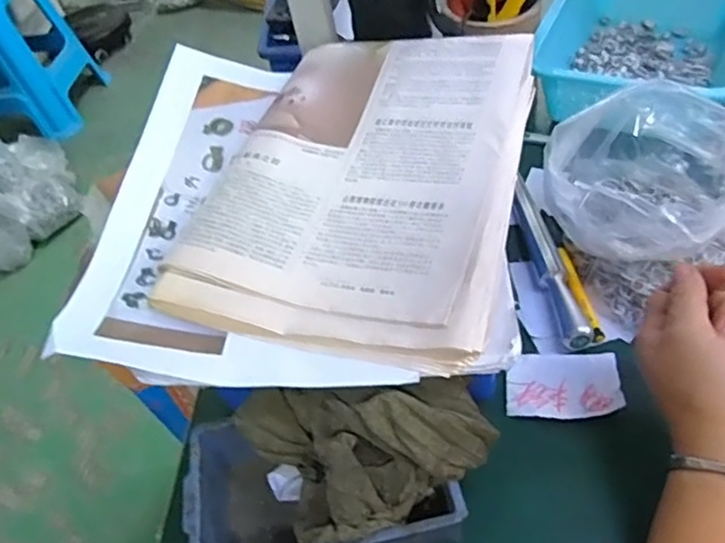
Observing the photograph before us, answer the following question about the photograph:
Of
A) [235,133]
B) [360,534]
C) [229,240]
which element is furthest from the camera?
[235,133]

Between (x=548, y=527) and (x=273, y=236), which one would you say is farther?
(x=273, y=236)

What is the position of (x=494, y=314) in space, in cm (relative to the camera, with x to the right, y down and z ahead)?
(7.5, 2.5, 33.6)

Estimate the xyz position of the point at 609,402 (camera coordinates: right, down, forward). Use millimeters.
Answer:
(163, 86, 383)

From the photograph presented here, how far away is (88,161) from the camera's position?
6.882ft

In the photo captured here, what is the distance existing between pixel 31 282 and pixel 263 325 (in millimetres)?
1525

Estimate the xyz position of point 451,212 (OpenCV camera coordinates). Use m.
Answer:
(0.058, -0.038, 0.384)

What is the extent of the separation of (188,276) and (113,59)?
2.25 metres

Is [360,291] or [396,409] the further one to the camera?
[360,291]

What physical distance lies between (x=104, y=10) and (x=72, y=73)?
471mm

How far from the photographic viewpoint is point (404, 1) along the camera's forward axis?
51.2 cm

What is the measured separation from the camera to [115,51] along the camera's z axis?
2334 millimetres

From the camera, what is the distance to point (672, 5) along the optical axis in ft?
2.13

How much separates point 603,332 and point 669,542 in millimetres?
178

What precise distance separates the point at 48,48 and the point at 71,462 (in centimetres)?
158.7

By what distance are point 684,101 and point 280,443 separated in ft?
1.23

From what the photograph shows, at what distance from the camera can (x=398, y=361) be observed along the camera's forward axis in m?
0.33

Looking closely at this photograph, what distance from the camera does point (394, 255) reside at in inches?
14.71

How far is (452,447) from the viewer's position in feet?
1.06

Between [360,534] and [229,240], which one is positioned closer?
[360,534]

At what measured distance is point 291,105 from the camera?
482mm

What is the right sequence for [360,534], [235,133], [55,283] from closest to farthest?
1. [360,534]
2. [235,133]
3. [55,283]

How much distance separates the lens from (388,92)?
0.47 metres
